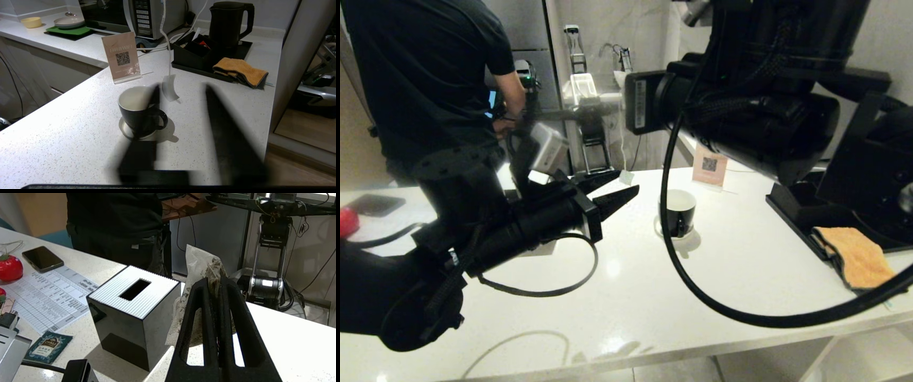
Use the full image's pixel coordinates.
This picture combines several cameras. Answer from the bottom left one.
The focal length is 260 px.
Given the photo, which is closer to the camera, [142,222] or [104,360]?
[104,360]

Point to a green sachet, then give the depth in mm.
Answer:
(48, 345), 601 mm

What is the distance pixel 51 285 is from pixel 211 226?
1.20 m

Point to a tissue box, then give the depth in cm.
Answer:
(134,314), 45.0 cm

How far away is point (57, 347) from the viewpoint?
1.962 ft

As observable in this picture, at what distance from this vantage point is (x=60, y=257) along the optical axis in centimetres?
93.3

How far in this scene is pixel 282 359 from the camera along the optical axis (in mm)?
523

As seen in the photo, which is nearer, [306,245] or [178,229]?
[306,245]

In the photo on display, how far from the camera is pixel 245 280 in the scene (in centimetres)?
152.3

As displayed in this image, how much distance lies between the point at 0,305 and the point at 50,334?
207 mm

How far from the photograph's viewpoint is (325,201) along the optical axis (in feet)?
4.25

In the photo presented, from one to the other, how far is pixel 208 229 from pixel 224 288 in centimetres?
168.4

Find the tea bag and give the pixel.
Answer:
[196,266]

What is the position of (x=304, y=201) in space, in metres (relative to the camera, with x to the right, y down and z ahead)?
(0.753, -0.477, 1.333)

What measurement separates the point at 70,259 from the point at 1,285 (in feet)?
0.71

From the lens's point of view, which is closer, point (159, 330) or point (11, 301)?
point (159, 330)

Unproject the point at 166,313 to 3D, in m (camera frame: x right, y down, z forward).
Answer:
(-0.003, 0.053, 0.507)

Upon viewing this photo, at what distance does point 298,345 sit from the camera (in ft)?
1.80

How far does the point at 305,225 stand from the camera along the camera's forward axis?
1.43m

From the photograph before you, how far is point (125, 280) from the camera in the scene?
532 millimetres
